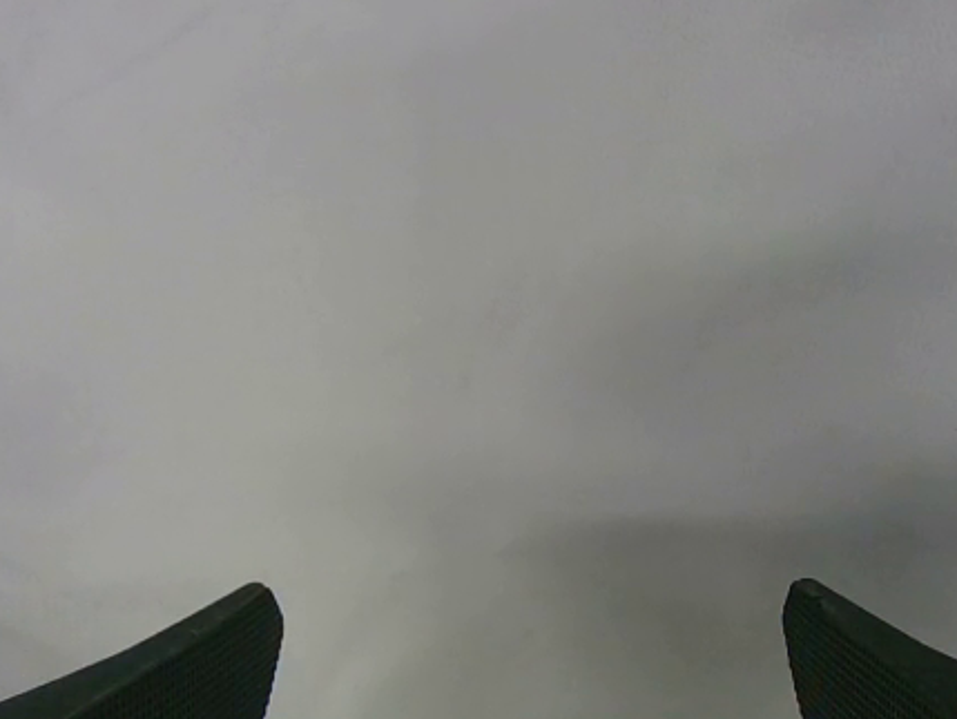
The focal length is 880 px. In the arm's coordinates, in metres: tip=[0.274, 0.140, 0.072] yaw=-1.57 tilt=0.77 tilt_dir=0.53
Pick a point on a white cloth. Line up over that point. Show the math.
White cloth: at (518, 302)
Where the gripper would land: (647, 519)
Offset right in the image ≈ -0.031 m
Offset up in the image ≈ 0.048 m
Image right, in the arm's axes = (cos(yaw), sin(yaw)) = (cos(-1.57), sin(-1.57)) = (0.001, -1.000)
Image up, in the arm's axes = (-sin(yaw), cos(yaw)) = (1.000, 0.001)
Move = offset right * image right + offset up * image up = -0.031 * (0.001, -1.000) + 0.048 * (1.000, 0.001) = (0.048, 0.031) m
Target = tip + move = (0.274, 0.140) + (0.048, 0.031) = (0.322, 0.171) m
Length of the move = sqrt(0.048^2 + 0.031^2) = 0.057 m
Lined up before moving (within 0.02 m)? 0.057 >= 0.02, so no
